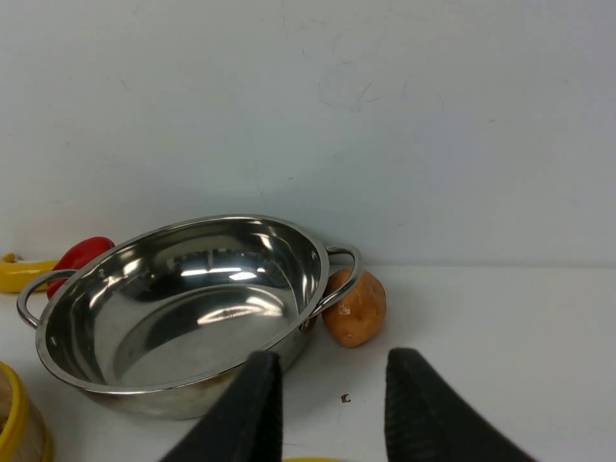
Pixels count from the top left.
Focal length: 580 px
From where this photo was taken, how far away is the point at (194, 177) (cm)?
67.5 centimeters

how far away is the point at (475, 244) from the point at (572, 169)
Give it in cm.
12.5 centimeters

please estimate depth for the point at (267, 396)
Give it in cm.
9.5 centimeters

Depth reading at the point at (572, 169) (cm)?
55.1 centimeters

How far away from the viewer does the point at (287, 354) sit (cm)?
49.4 centimeters

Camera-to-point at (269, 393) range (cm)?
9.6 centimeters

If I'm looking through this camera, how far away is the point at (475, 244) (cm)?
62.5 centimeters

